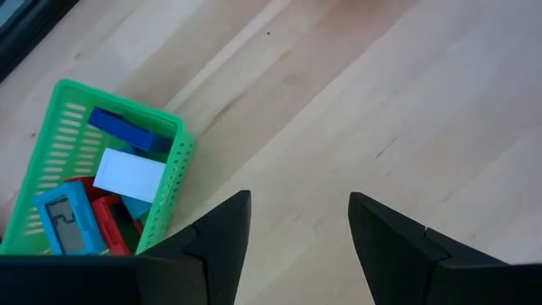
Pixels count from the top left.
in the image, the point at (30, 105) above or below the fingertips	above
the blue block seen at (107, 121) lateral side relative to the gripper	left
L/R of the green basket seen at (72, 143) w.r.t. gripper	left
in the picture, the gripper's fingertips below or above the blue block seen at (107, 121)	below
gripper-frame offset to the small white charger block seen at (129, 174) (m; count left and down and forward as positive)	[0.132, 0.038, 0.112]
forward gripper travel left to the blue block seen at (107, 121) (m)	0.129
